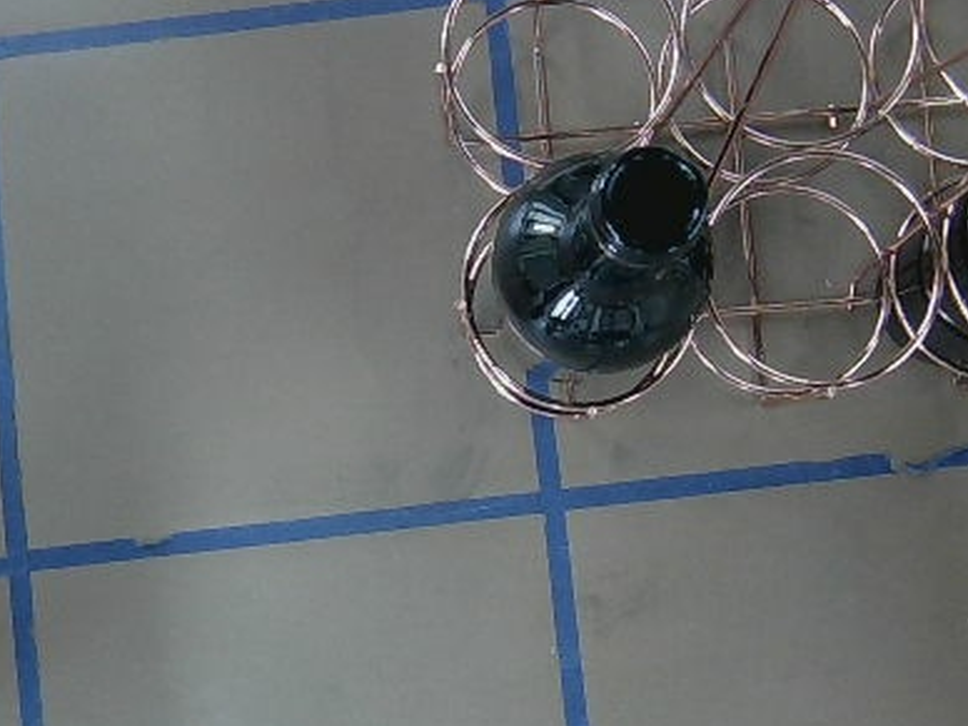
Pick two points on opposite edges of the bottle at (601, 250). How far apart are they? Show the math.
Actual span ≈ 6.6 cm
Edges: (595, 155), (609, 370)
Span in pixels = √((609 - 595)² + (370 - 155)²) = 215 px
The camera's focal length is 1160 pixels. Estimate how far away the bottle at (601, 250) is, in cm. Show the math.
Depth = focal length × actual span / span in pixels = 1160 × 6.6 / 215 = 35.6 cm
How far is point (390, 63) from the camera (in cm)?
53.6
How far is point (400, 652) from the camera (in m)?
0.52
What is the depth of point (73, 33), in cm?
53.9
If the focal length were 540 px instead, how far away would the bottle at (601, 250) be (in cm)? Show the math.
Depth = focal length × actual span / span in pixels = 540 × 6.6 / 215 = 16.6 cm
